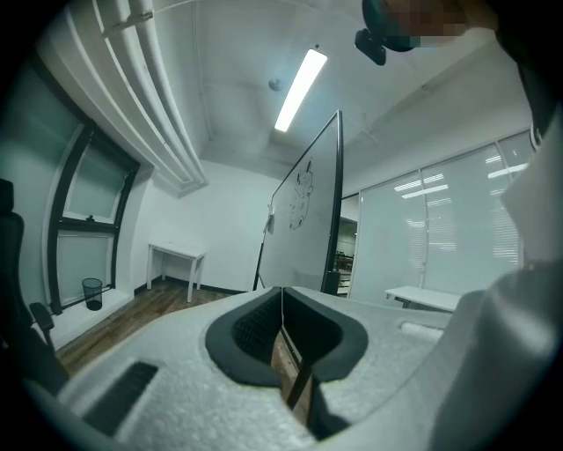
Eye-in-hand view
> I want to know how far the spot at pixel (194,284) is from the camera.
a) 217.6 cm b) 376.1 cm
a
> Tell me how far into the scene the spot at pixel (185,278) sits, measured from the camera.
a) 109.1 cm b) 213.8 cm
b
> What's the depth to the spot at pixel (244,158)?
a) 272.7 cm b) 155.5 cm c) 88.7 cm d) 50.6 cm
a
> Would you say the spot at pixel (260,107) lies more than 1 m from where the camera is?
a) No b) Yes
b
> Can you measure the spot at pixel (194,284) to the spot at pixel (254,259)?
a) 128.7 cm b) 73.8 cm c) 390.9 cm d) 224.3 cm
a
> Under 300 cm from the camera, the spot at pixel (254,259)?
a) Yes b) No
a
